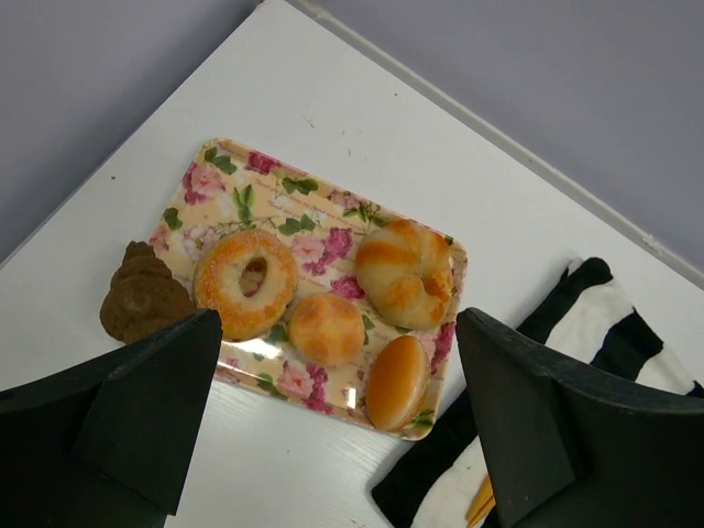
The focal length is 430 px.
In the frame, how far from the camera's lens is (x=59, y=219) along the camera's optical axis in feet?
1.185

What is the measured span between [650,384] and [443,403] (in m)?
0.269

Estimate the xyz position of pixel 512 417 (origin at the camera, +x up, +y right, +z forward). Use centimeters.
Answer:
(-3.5, 3.7, 10.2)

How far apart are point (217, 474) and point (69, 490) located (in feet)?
0.989

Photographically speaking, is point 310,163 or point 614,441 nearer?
point 614,441

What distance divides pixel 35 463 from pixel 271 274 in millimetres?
304

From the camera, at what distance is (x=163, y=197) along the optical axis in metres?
0.394

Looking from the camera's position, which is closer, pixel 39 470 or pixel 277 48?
pixel 39 470

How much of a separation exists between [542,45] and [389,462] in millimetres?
452

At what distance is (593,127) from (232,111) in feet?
1.359

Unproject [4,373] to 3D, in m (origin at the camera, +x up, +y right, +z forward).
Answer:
(-0.077, -0.261, 0.318)

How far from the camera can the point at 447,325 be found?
1.435 feet

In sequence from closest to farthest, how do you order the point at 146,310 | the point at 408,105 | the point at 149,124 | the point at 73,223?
the point at 146,310 → the point at 73,223 → the point at 149,124 → the point at 408,105

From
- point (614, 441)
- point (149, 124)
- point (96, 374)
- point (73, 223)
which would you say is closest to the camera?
point (614, 441)

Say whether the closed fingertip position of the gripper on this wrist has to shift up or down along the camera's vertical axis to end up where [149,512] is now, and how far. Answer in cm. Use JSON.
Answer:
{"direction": "down", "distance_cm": 4.1}

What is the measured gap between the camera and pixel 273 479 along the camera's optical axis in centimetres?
35.1

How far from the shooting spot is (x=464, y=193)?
19.87 inches

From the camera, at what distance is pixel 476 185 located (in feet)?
1.688

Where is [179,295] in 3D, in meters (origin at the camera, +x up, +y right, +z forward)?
(-0.020, -0.136, 0.334)

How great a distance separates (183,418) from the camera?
4.67 inches

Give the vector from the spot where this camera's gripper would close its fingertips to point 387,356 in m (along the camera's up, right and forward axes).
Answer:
(-0.060, 0.035, 0.231)

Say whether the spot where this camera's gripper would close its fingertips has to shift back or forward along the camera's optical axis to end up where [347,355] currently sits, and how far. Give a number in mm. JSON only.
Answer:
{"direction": "forward", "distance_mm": 221}

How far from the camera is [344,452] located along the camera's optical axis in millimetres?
375

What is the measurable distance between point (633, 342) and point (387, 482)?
0.342m

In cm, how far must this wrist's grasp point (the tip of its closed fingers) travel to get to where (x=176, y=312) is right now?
21.4

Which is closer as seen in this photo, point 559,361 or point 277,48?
point 559,361

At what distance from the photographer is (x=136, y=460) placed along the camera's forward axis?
9.4cm
